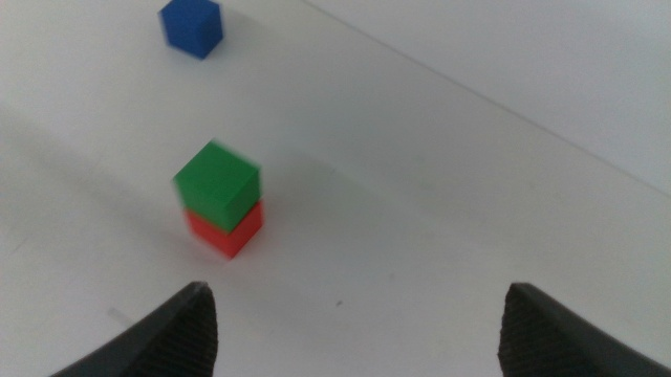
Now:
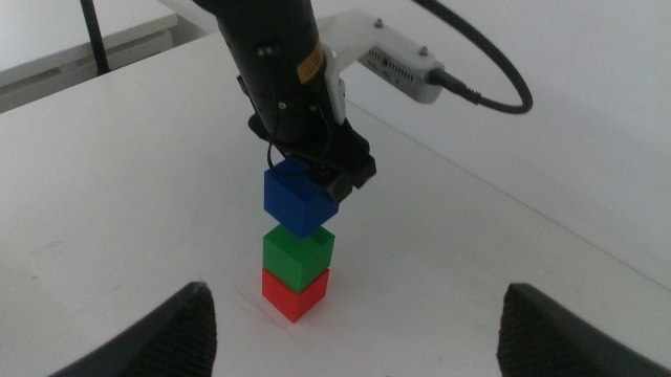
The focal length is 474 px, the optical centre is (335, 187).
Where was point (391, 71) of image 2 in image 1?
moved
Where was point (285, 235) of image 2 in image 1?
[201, 175]
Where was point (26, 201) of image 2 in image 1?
out of view
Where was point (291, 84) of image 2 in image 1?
moved
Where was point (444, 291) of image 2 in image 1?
[391, 203]
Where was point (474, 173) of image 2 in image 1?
[421, 63]
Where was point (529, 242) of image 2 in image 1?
[480, 138]
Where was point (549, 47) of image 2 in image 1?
out of view
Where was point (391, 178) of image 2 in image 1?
[329, 79]
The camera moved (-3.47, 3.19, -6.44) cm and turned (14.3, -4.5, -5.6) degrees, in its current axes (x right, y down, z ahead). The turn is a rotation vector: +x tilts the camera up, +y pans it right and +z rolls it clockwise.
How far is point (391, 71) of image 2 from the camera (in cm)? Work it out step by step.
Match in image 1: it moved, so can't triangulate
Depth ≈ 34.2 cm
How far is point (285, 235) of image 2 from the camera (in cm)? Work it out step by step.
Match in image 1: (201, 175)
Lens distortion: small
With the camera's turn undone = (201, 175) rotated by (-14.3, 4.5, 5.6) degrees = (234, 283)
Disparity in x = 234 - 285 = -51 px
Pixels from centre = 234 - 335 = -101 px
Depth = (focal length * move right - pixels from centre * move ahead) / disparity = (474 * (-3.47) - (-101) * (-6.44)) / (-51) = (-1644.78 - 650.44) / (-51) = -2295.22 / (-51) = 45.0 cm
